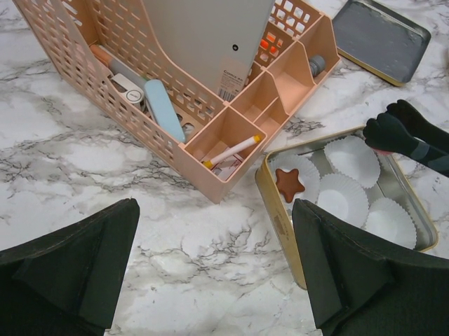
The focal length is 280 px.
Trimming one side off the image so that the white paper cup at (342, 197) is cut out, which side goes, the right or left?
Answer:
Right
Measuring sideways from the white paper cup, which edge of the frame, right or left, could a ruler reach only in the longest distance?
Answer:
Left
